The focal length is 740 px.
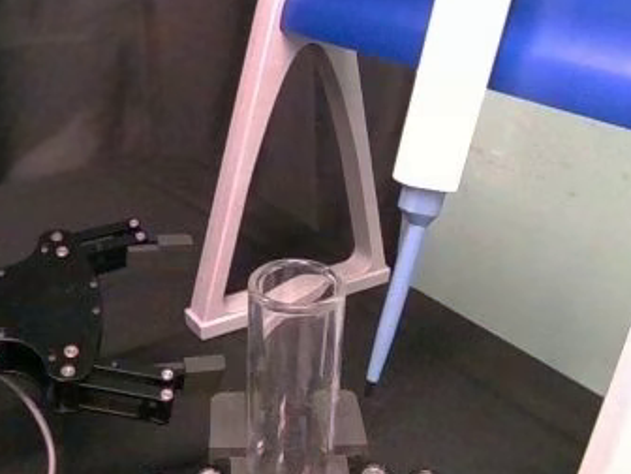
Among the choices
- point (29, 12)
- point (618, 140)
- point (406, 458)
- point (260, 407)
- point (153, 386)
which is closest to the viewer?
point (260, 407)

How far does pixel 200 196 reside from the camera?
28.50 inches

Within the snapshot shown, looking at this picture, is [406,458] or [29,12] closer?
[406,458]

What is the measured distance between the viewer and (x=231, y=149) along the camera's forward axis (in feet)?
1.58

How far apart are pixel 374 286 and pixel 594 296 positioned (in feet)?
1.07

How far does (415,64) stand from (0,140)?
1.656ft

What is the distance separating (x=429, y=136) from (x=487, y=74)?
0.04m

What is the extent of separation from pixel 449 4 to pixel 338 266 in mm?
329

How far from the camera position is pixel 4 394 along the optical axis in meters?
0.44

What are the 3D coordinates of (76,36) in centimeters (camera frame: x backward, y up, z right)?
(-71.3, 20.2, -24.1)

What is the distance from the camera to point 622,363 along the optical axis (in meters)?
0.28

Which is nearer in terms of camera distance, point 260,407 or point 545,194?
point 260,407

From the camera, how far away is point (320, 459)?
14.5cm

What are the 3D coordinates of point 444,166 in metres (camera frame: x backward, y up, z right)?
(-0.321, 0.030, 0.054)

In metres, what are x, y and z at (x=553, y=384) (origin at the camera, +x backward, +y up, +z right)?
(-0.497, -0.092, 0.149)

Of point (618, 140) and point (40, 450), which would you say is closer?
point (40, 450)

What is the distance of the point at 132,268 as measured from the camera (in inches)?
22.97

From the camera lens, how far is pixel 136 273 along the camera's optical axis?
1.897 ft

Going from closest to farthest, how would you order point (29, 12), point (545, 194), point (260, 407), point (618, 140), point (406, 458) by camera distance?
point (260, 407), point (406, 458), point (29, 12), point (618, 140), point (545, 194)

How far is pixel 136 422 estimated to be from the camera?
0.43 m

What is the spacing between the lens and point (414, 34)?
0.37 m

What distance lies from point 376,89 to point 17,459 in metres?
0.61

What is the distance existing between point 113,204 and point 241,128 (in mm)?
273
